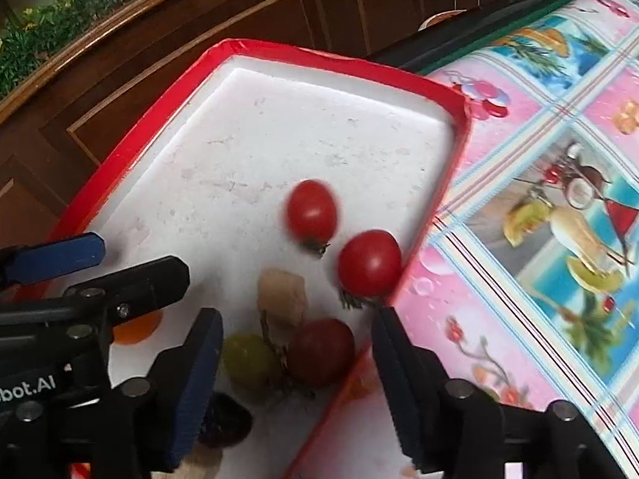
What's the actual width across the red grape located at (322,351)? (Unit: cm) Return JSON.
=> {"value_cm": 3.2}
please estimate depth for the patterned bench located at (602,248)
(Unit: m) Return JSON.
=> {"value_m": 0.157}
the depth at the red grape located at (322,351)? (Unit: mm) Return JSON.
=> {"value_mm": 146}
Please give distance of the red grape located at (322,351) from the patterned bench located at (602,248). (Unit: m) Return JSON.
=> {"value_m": 0.167}
